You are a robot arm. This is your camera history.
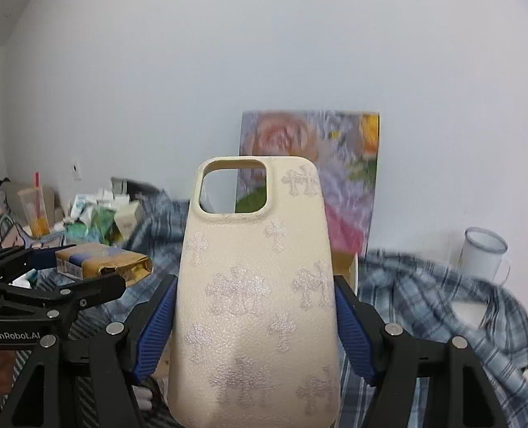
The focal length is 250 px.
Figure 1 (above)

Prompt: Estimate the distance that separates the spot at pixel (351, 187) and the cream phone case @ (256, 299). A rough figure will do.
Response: 0.41 m.

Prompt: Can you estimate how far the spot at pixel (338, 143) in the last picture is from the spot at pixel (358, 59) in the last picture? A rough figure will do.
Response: 0.19 m.

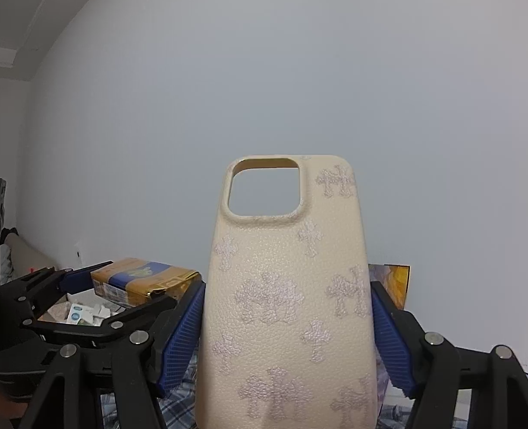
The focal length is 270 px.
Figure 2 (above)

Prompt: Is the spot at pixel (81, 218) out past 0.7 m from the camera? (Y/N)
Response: Y.

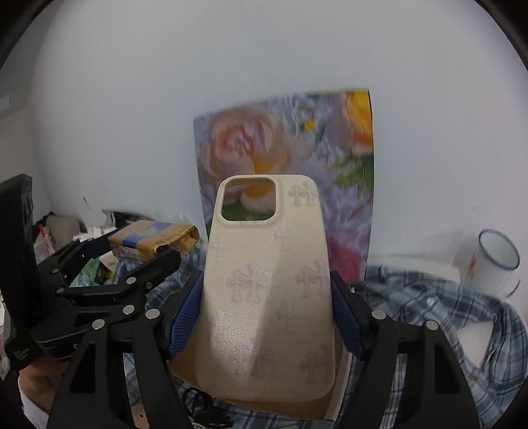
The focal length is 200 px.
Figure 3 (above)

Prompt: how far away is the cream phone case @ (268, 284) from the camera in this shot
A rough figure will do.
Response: 0.10 m.

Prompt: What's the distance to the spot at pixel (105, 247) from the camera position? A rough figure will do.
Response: 0.16 m.

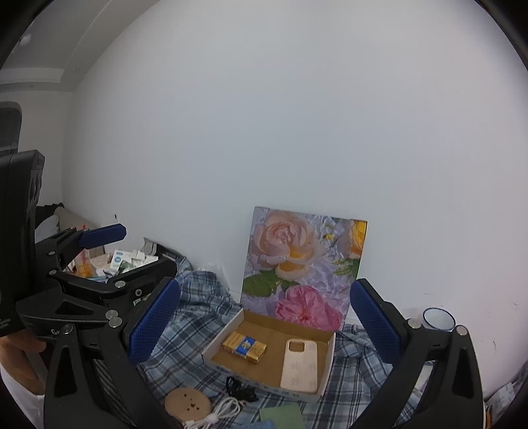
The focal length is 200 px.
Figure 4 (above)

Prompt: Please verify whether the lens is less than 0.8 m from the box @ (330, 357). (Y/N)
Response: Y.

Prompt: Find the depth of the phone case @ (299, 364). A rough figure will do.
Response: 0.34 m.

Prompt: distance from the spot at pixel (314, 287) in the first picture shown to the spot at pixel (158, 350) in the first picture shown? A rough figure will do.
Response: 0.07 m.

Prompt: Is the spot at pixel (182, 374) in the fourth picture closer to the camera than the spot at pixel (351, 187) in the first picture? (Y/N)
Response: Y.

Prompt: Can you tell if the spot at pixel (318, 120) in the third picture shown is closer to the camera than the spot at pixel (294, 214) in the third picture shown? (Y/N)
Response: N.

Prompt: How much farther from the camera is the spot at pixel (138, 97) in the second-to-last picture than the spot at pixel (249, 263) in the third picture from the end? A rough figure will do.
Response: 0.22 m.

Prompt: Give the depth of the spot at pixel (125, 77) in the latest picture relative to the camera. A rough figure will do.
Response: 0.78 m.

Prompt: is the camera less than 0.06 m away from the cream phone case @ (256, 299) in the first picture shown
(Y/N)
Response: N.

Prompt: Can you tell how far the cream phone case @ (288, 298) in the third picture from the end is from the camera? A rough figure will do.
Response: 0.10 m.

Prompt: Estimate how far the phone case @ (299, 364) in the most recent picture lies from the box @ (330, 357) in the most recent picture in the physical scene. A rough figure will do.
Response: 0.07 m.

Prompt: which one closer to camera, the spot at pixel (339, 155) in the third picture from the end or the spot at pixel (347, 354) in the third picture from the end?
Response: The spot at pixel (347, 354) in the third picture from the end.

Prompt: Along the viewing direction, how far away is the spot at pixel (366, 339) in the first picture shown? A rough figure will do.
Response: 0.07 m.

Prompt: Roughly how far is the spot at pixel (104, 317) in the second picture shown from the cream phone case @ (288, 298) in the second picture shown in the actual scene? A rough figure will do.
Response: 0.65 m.

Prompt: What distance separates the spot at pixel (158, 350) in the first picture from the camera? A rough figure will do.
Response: 0.08 m.

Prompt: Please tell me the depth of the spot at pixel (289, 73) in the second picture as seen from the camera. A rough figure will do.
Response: 0.49 m.

